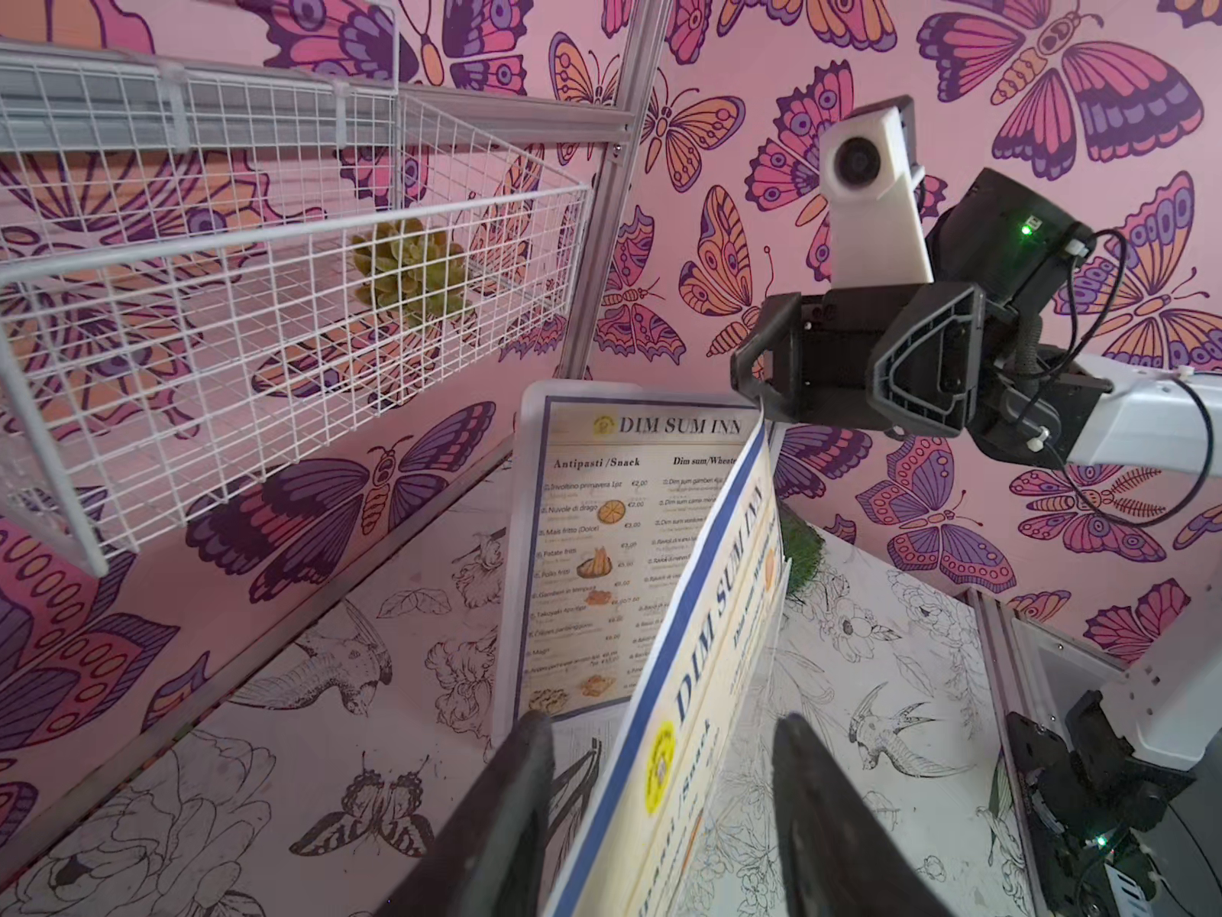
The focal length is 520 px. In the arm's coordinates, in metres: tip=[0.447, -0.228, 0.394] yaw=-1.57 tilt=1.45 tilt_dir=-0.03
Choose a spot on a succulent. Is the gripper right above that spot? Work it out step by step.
Succulent: pixel (408, 262)
Spot straight below the gripper: (628, 822)
Error right in the picture ≈ -0.142 m
Error up in the picture ≈ 0.242 m
Picture right, in the arm's axes = (cos(yaw), sin(yaw)) = (cos(-1.57), sin(-1.57)) = (0.001, -1.000)
Picture up, in the arm's axes = (-sin(yaw), cos(yaw)) = (1.000, 0.001)
Move = error right × picture right + error up × picture up = -0.142 × (0.001, -1.000) + 0.242 × (1.000, 0.001) = (0.242, 0.142) m
Target = tip + move = (0.447, -0.228) + (0.242, 0.142) = (0.689, -0.086) m
Length of the move = √(0.242² + 0.142²) = 0.281 m
Lined up (within 0.02 m)? 0.281 ≥ 0.02, so no
